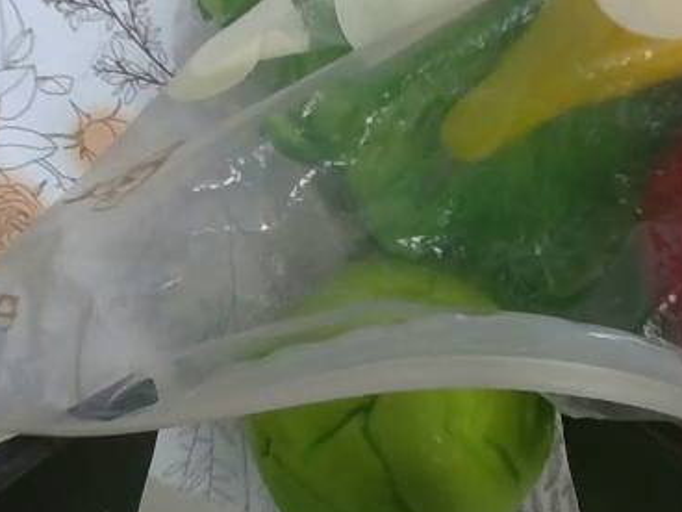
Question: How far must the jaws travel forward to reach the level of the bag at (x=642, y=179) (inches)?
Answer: 0.4

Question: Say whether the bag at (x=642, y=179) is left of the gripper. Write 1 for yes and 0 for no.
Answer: 0

